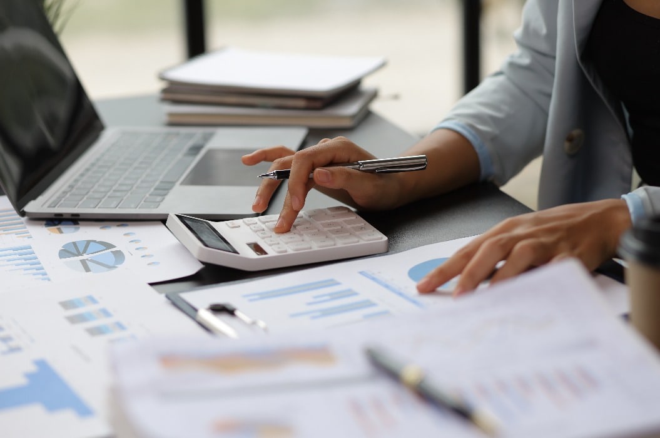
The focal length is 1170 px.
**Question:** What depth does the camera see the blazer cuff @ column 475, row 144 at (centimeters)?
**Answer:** 103.1 cm.

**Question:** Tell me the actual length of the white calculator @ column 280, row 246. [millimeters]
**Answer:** 152 mm.

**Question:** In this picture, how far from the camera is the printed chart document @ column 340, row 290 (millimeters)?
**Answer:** 798 mm.

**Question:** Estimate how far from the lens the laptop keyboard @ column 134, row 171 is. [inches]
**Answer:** 40.7 in.

